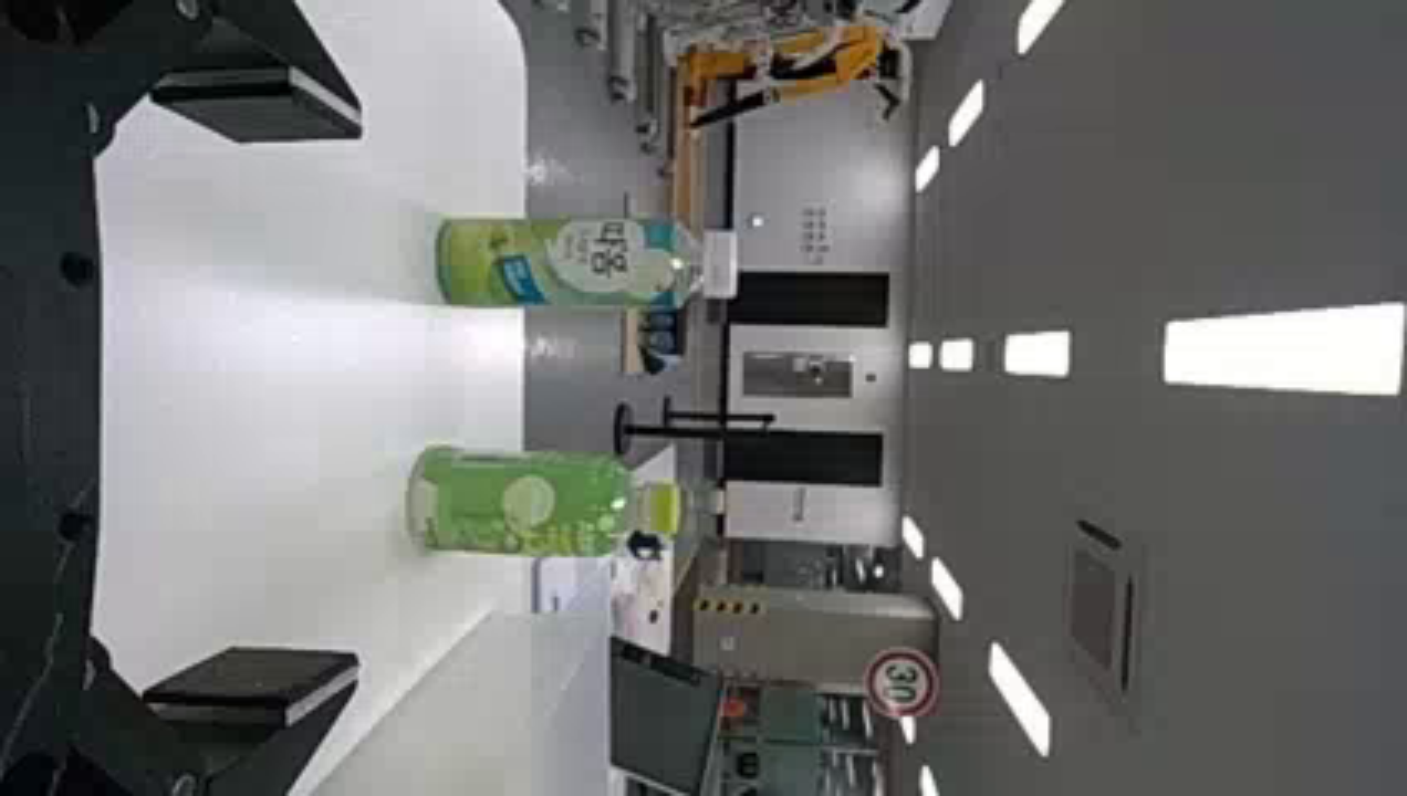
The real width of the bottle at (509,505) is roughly 5.9cm.
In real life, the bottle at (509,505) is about 15.6cm long.
